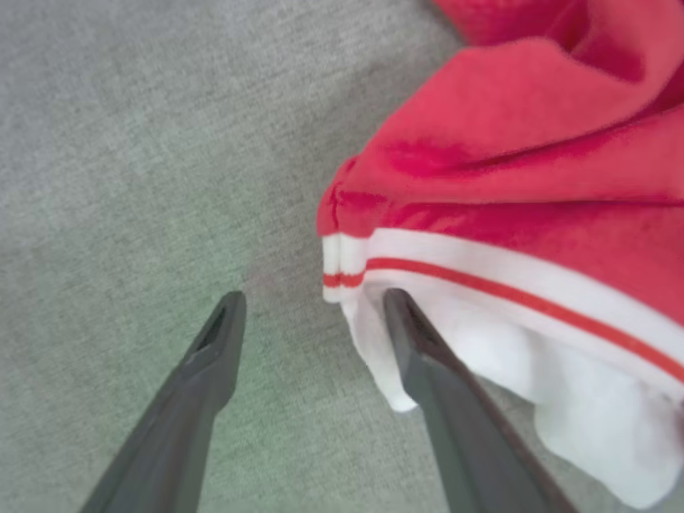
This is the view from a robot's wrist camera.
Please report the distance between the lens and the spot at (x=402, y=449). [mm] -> roughly 125 mm
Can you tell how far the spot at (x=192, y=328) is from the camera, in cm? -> roughly 11.4 cm
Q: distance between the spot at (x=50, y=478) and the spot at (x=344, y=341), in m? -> roughly 0.123 m
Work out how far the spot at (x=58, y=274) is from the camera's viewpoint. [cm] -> roughly 10.9 cm
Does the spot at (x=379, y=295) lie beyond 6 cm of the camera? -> yes
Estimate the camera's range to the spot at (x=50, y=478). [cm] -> roughly 12.1 cm
